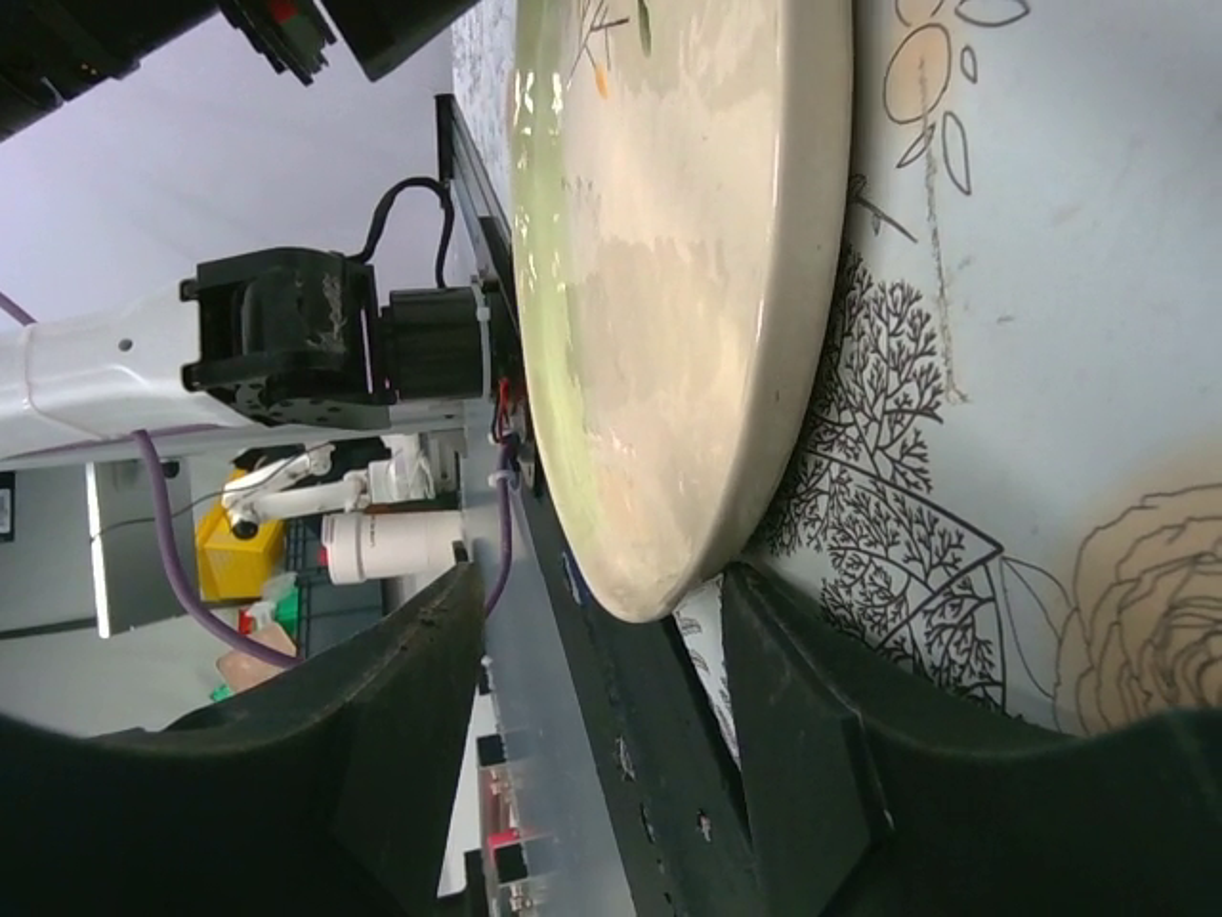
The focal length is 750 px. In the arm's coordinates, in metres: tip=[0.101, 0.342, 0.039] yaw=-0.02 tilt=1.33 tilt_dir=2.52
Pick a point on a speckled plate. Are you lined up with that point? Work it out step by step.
Speckled plate: pixel (680, 125)
Going straight down, the gripper lands at: (677, 554)
Gap right in the picture: about -0.027 m
Gap up in the picture: about 0.085 m
Picture right, in the arm's axes = (cos(yaw), sin(yaw)) = (cos(-0.02), sin(-0.02)) = (1.000, -0.020)
Picture up, in the arm's axes = (-sin(yaw), cos(yaw)) = (0.020, 1.000)
Move = gap right * picture right + gap up * picture up = -0.027 * (1.000, -0.020) + 0.085 * (0.020, 1.000) = (-0.025, 0.086) m
New position = tip + move = (0.101, 0.342) + (-0.025, 0.086) = (0.076, 0.428) m
Distance to move = sqrt((-0.025)^2 + 0.086^2) = 0.090 m
Lined up (within 0.02 m)? 0.090 >= 0.02, so no
